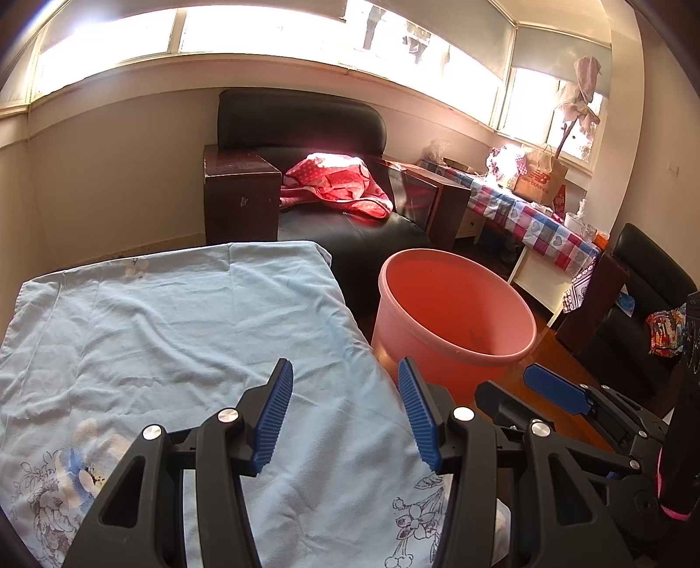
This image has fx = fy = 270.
By my estimate, the pink plastic bucket @ column 455, row 306 is 43 cm from the camera.
The estimated distance from the light blue floral cloth @ column 183, row 341 to the checked cloth @ column 530, row 219 is 154 cm.
The paper bag @ column 543, row 175 is at a depth of 126 cm.
distance from the red spotted blanket @ column 341, row 184 to point column 150, row 344 is roughly 88 cm
Measured from the camera, the checked cloth @ column 530, row 219 is 116 cm away.
Of the light blue floral cloth @ column 183, row 341 and the black armchair @ column 306, row 144, the one in front from the camera's view is the light blue floral cloth.
